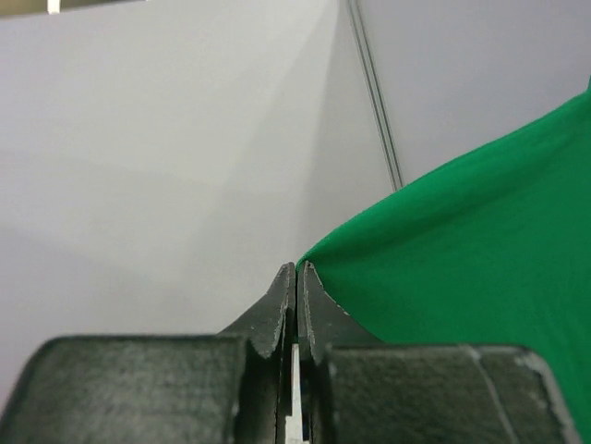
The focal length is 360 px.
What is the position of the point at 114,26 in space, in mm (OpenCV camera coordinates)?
(-369, -391, 710)

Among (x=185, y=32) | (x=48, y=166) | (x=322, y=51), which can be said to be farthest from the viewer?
(x=322, y=51)

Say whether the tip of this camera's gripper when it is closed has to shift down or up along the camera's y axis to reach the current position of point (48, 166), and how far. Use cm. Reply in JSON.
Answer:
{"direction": "up", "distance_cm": 12.6}

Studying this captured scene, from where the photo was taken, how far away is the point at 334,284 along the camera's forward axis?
0.16 metres

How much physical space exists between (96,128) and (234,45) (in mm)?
368

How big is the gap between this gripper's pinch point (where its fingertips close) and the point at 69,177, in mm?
711

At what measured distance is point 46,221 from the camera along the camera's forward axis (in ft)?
2.23

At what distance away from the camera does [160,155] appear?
783 mm

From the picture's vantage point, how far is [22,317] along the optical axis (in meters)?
0.67

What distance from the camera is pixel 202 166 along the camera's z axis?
0.84 m

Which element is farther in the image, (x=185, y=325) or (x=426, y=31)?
(x=426, y=31)

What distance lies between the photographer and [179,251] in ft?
2.72

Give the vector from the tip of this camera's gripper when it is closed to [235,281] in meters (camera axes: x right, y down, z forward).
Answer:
(-0.162, 0.129, 0.766)

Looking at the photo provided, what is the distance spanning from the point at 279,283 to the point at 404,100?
107.0 cm

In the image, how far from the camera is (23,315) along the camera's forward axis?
2.210 ft

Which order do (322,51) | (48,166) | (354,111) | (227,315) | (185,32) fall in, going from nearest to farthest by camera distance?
(48,166), (185,32), (227,315), (322,51), (354,111)

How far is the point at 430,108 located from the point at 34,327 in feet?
3.50

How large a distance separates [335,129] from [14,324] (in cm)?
87.2

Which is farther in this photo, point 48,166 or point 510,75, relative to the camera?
point 510,75

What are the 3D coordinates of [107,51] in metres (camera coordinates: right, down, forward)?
(-0.382, -0.340, 0.707)

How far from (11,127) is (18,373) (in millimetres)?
456

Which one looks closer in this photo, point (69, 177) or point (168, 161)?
point (69, 177)

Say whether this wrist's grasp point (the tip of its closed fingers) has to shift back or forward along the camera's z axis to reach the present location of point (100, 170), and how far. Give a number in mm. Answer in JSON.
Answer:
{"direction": "forward", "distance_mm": 572}

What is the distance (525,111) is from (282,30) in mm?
621

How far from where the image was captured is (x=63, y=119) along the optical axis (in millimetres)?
678

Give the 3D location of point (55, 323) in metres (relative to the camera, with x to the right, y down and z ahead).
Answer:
(-0.482, 0.196, 0.703)

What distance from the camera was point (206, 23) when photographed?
0.81 metres
